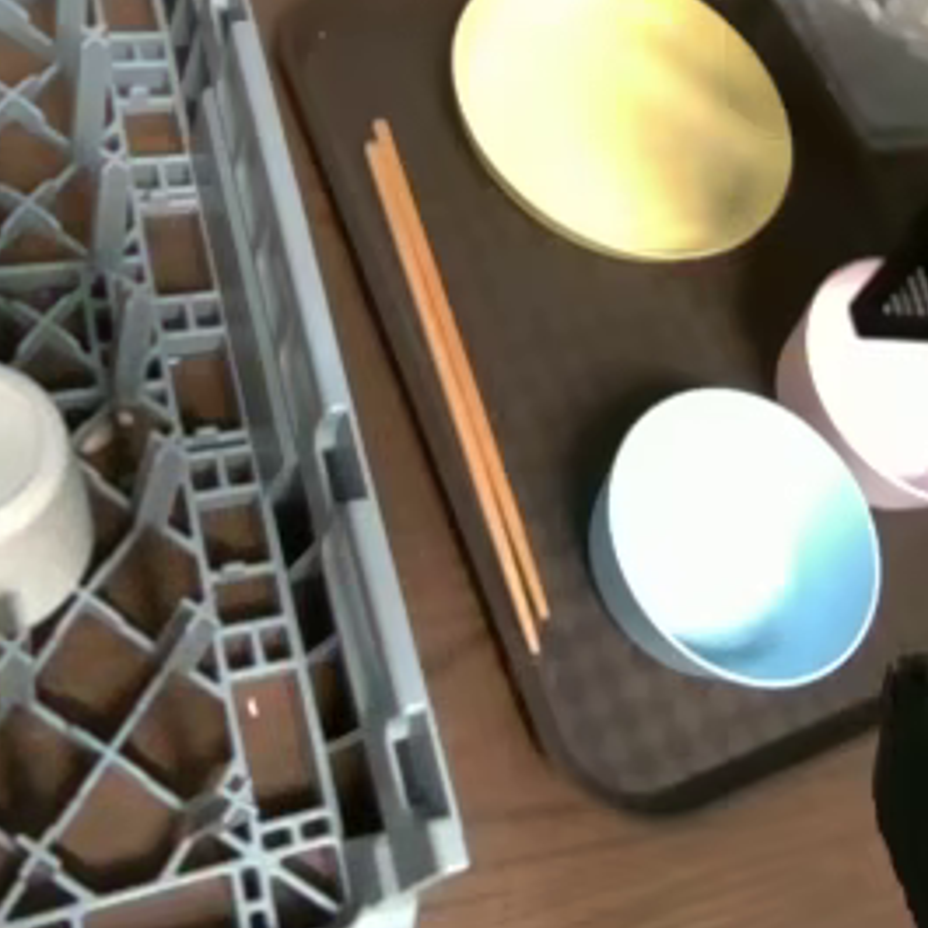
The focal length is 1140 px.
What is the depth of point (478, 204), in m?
0.541
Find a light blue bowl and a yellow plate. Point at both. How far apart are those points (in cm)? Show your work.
Light blue bowl: at (730, 534), depth ~ 49.7 cm
Yellow plate: at (614, 89), depth ~ 59.4 cm
Difference in the image plane ~ 21.6 cm
Depth difference = 59.4 - 49.7 = 9.7 cm
Distance = sqrt(difference in the image plane**2 + depth difference**2) = sqrt(21.6**2 + 9.7**2) = 23.7 cm
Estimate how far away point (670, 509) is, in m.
0.493
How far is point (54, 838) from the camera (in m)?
0.361
